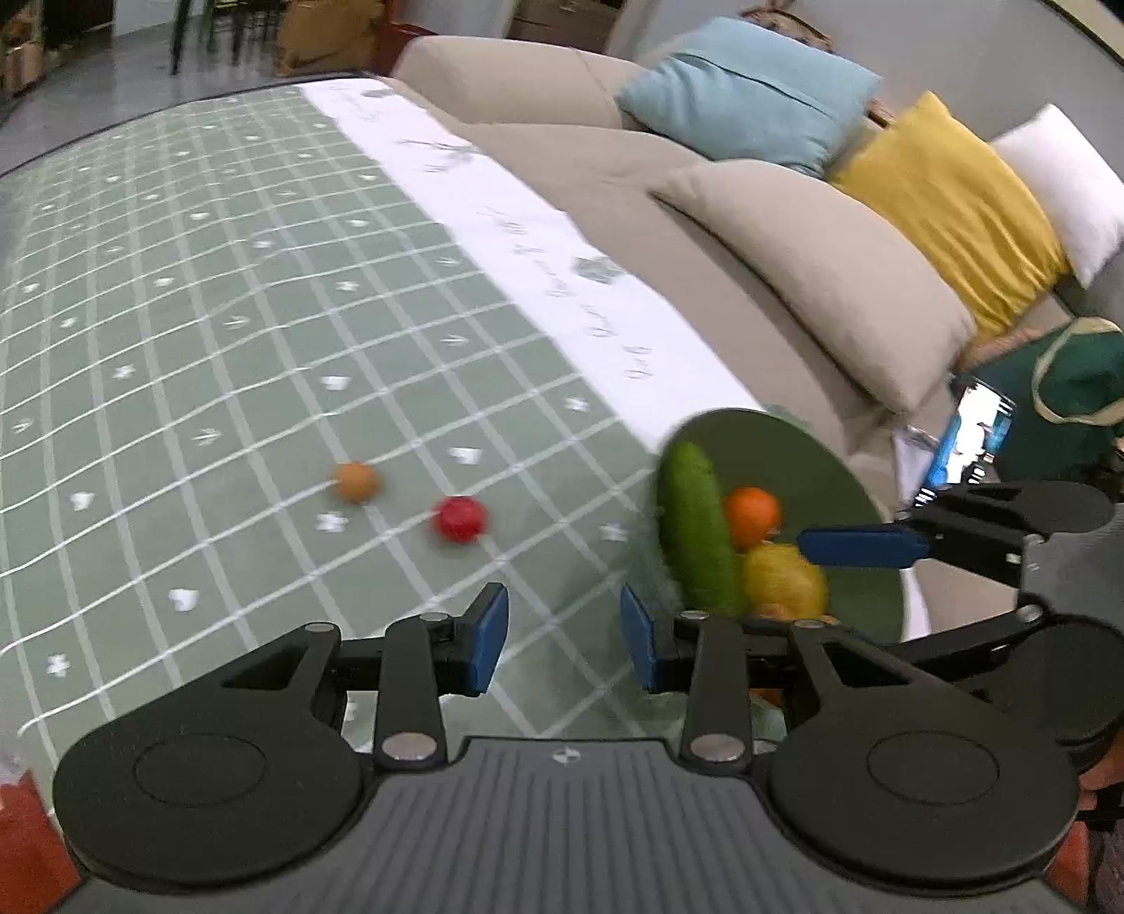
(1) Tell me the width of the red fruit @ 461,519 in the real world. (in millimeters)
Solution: ~32 mm
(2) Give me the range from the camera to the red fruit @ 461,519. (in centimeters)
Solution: ~28.9 cm
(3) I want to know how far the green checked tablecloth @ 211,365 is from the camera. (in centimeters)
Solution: ~30.8 cm
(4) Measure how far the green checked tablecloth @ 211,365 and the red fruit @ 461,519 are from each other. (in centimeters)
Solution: ~22.0 cm
